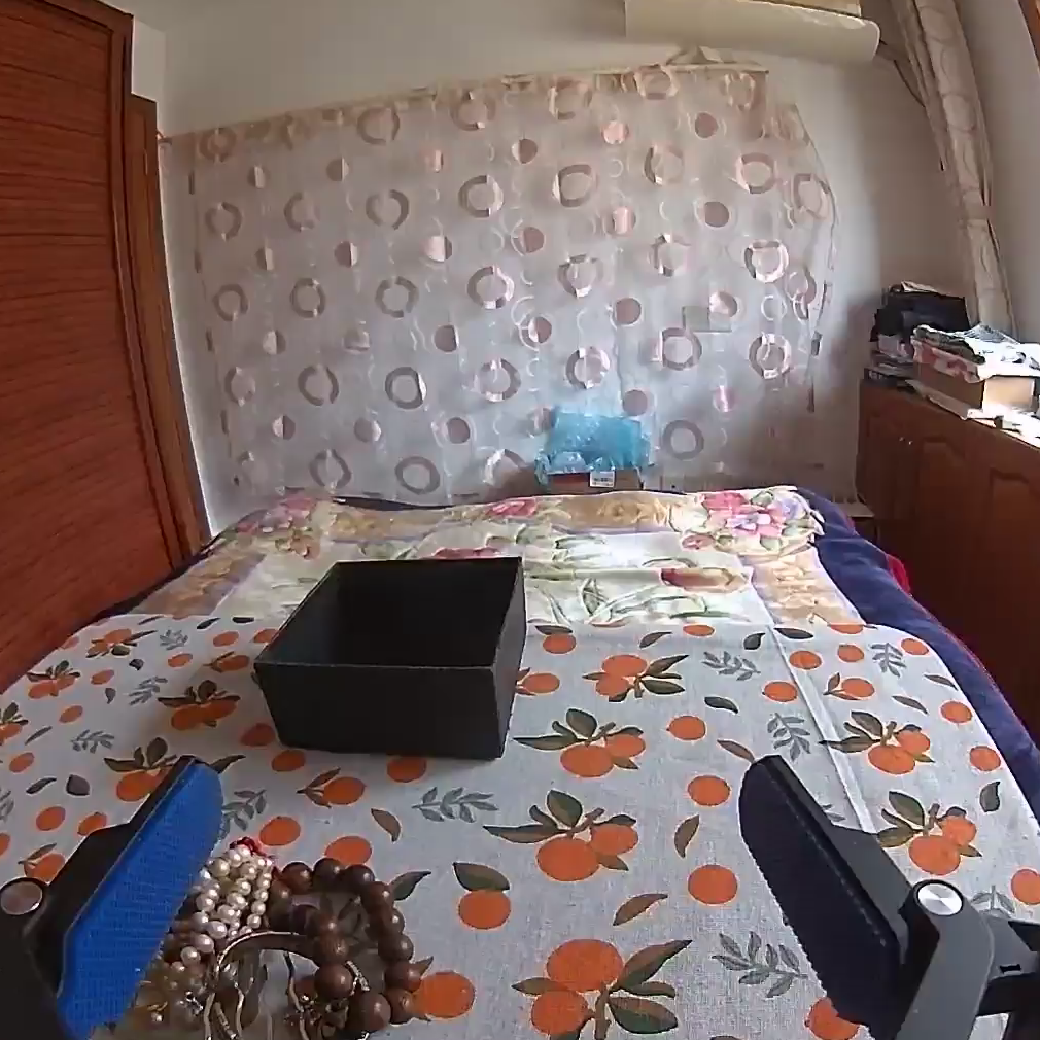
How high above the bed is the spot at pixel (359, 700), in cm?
Its height is 3.7 cm.
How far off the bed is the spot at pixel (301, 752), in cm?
It's 0.0 cm up.
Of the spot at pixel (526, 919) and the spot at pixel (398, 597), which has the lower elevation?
It's the spot at pixel (526, 919).
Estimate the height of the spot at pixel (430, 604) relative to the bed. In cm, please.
It's 3.0 cm up.
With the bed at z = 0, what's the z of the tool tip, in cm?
I'd estimate 13.0 cm.
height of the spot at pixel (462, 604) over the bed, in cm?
It's 3.1 cm up.
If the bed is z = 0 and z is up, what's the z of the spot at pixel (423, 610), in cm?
Its height is 2.6 cm.
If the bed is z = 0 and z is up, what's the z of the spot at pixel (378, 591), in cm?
It's 3.9 cm up.
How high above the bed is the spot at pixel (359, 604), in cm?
Its height is 3.1 cm.
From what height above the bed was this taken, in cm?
The camera is at 22.0 cm.
